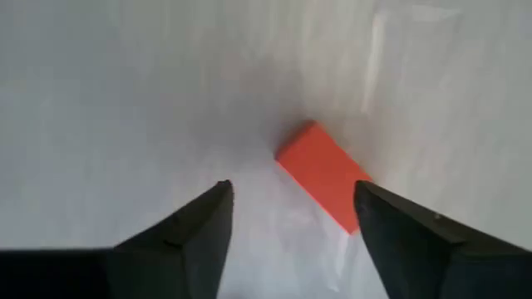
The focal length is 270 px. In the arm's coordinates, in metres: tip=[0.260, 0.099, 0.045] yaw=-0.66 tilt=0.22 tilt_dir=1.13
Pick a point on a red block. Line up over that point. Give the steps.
Red block: pixel (317, 162)
Going straight down, the gripper lands at: (289, 177)
Offset right in the picture ≈ 0.014 m
Offset up in the picture ≈ 0.008 m
Picture right, in the arm's axes = (cos(yaw), sin(yaw)) = (cos(-0.66), sin(-0.66)) = (0.790, -0.613)
Picture up, in the arm's axes = (-sin(yaw), cos(yaw)) = (0.613, 0.790)
Move = offset right * picture right + offset up * picture up = 0.014 * (0.790, -0.613) + 0.008 * (0.613, 0.790) = (0.016, -0.002) m
Goal = tip + move = (0.260, 0.099) + (0.016, -0.002) = (0.276, 0.097) m
Length of the move = sqrt(0.016^2 + (-0.002)^2) = 0.016 m
Lined up already (within 0.02 m)? 0.016 < 0.02, so yes
